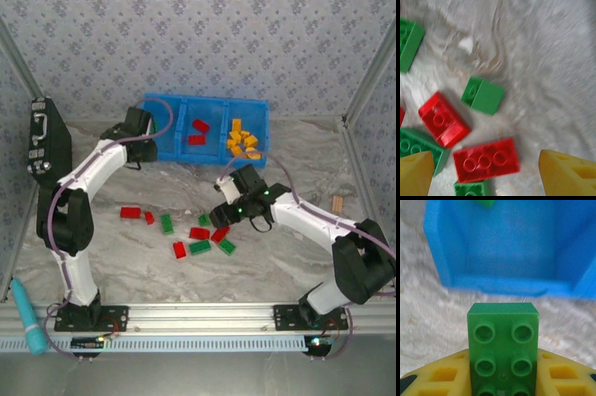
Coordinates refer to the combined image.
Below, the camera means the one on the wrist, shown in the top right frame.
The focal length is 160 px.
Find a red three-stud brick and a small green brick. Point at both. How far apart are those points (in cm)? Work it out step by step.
Red three-stud brick: pixel (486, 160), depth: about 16.0 cm
Small green brick: pixel (483, 95), depth: about 15.7 cm
Gap across the image: about 6.6 cm
Depth gap = 16.0 - 15.7 = 0.3 cm
Straight-line distance = sqrt(gap across the image^2 + depth gap^2) = sqrt(6.6^2 + 0.3^2) = 6.6 cm
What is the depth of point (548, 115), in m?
0.167
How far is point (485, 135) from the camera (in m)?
0.181
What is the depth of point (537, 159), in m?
0.166
